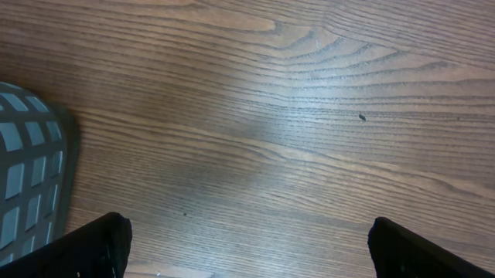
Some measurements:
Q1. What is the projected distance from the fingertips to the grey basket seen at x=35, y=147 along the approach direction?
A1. 8.9 cm

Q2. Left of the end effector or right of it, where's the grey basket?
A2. Left

